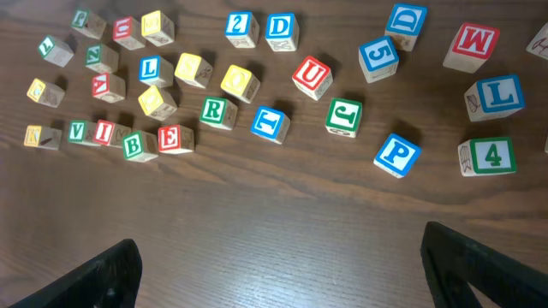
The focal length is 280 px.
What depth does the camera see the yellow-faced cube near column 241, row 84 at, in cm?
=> 31.0
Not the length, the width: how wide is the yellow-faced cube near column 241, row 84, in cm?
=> 3.9
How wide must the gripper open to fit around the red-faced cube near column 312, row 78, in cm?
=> 3.7
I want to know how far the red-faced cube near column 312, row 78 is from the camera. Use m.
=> 0.285
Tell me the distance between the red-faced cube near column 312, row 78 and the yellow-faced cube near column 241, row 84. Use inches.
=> 3.2
